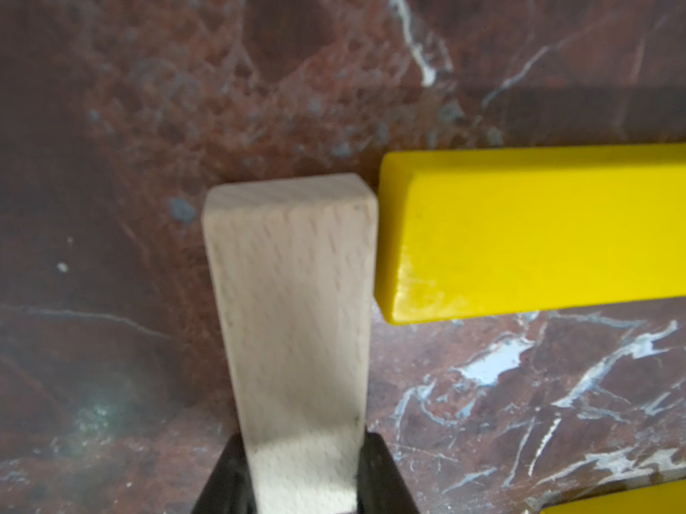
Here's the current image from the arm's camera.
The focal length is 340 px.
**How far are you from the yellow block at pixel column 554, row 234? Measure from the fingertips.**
7.9 centimetres

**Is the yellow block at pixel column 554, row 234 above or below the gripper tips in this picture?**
above

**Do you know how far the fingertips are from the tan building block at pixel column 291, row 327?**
5.0 centimetres

